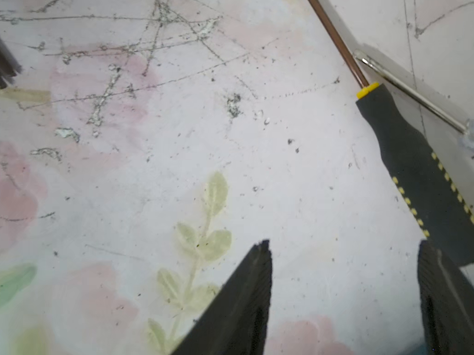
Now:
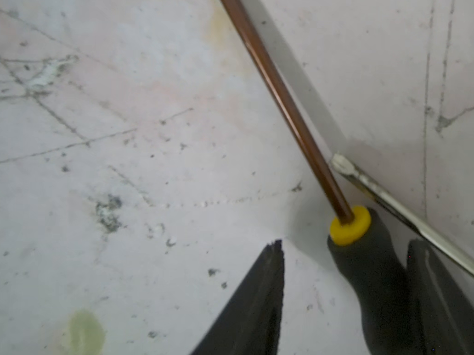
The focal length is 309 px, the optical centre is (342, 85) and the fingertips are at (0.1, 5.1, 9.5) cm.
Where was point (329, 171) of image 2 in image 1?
[352, 59]
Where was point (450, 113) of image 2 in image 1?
[422, 25]
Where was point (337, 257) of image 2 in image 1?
[361, 107]
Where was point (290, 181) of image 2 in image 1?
[332, 77]
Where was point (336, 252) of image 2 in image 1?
[360, 103]
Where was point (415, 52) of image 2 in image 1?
out of view
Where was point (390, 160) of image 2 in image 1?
[390, 58]
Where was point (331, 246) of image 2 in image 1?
[357, 102]
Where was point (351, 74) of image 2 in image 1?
[361, 8]
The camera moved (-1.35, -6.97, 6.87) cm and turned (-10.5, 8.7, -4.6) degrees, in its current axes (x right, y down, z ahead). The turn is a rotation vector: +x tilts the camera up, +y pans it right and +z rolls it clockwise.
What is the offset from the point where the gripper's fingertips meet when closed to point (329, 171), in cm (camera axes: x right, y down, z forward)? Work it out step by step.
Match in image 1: (352, 59)
Lens distortion: small
Corrected for the turn = (352, 59) rotated by (10.5, -8.7, 4.6) degrees = (309, -1)
Disparity in y = -1 - 171 = -172 px
Pixels from centre = -1 - 85 = -86 px
Depth = (focal length * move down - pixels from centre * move ahead) / disparity = (309 * (-6.97) - (-86) * 6.87) / (-172) = (-2153.73 - (-590.82)) / (-172) = -1562.91 / (-172) = 9.1 cm
Right of the camera = (x - centre x) * depth / focal length = (329 - 342) * 9.1 / 309 = -0.4 cm
Down from the camera = (y - centre y) * depth / focal length = (171 - 85) * 9.1 / 309 = 2.5 cm
Offset = (right, down, depth) - fingertips = (-0.4, 2.5, 9.1) - (0.1, 5.1, 9.5) = (-0.5, -2.6, -0.4) cm
Between the fingers? no
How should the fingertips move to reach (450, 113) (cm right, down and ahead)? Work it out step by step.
Match in image 1: (422, 25)
Lens distortion: small
Corrected for the turn = (422, 25) rotated by (10.5, -8.7, 4.6) degrees = (383, -29)
Disparity in y = -29 - 113 = -142 px
Pixels from centre = -29 - 85 = -114 px
Depth = (focal length * move down - pixels from centre * move ahead) / disparity = (309 * (-6.97) - (-114) * 6.87) / (-142) = (-2153.73 - (-783.18)) / (-142) = -1370.55 / (-142) = 9.7 cm
Right of the camera = (x - centre x) * depth / focal length = (450 - 342) * 9.7 / 309 = 3.4 cm
Down from the camera = (y - centre y) * depth / focal length = (113 - 85) * 9.7 / 309 = 0.9 cm
Offset = (right, down, depth) - fingertips = (3.4, 0.9, 9.7) - (0.1, 5.1, 9.5) = (3.3, -4.2, 0.2) cm
Between the fingers? no
